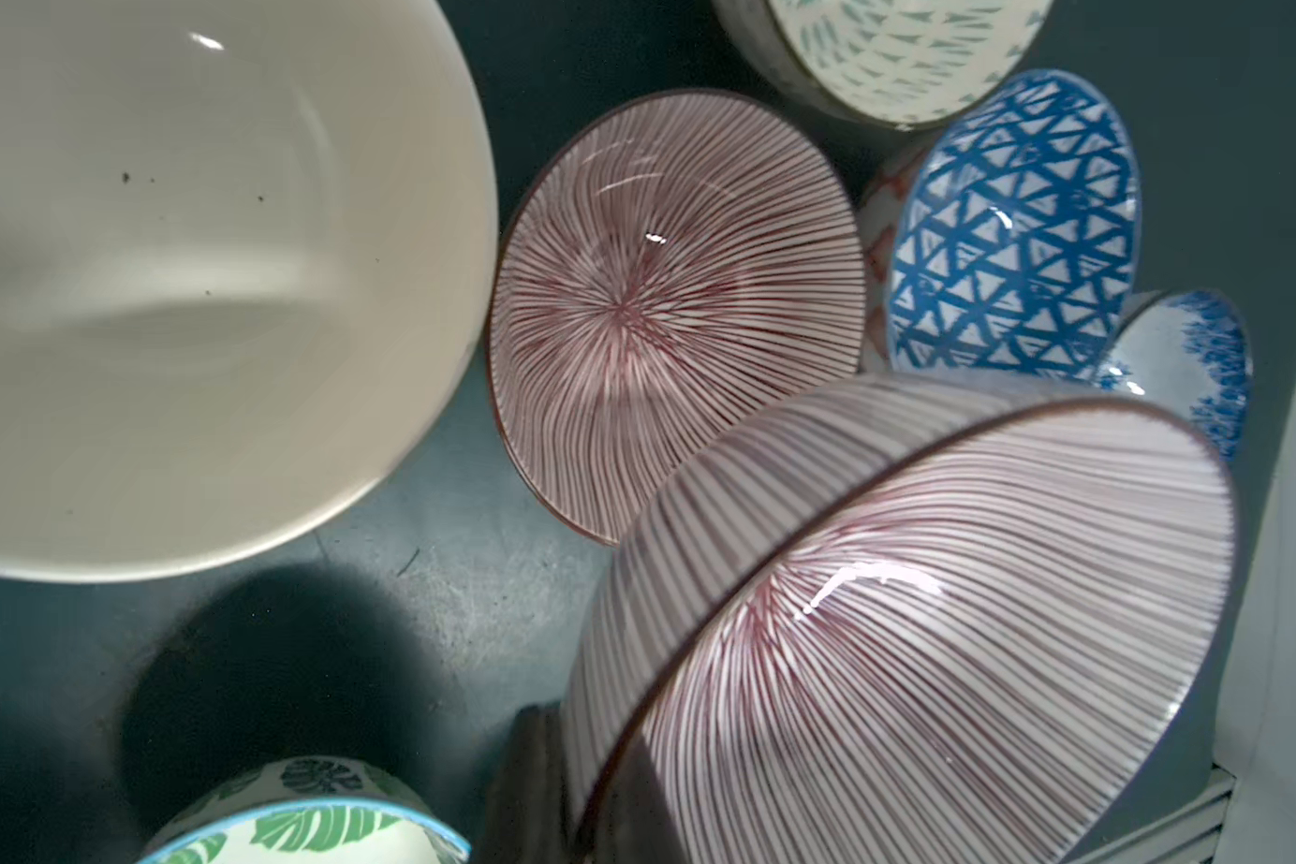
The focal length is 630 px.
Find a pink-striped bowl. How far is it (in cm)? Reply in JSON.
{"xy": [680, 278], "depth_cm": 18.2}
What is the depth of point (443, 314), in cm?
13.0
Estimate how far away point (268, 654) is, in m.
0.201
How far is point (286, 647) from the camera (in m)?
0.202
